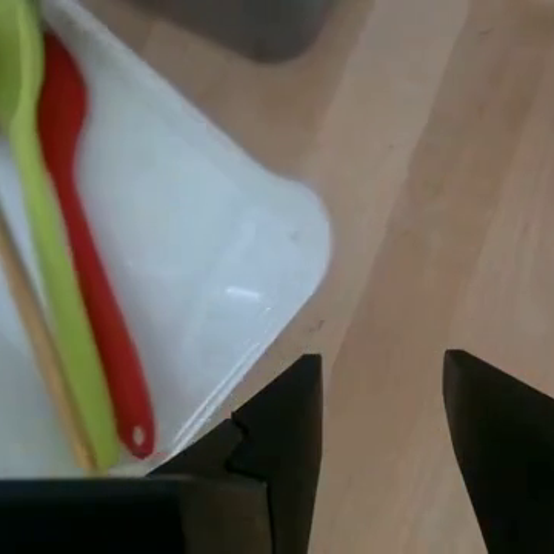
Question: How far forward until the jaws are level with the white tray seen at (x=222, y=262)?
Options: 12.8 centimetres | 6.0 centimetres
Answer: 12.8 centimetres

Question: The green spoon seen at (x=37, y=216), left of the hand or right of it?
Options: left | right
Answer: left

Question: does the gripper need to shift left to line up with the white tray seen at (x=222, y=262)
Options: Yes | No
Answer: Yes

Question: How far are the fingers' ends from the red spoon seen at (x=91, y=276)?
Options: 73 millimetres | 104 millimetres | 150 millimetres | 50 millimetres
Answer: 150 millimetres

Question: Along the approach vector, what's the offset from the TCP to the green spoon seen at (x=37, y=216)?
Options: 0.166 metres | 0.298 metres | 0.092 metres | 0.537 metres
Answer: 0.092 metres

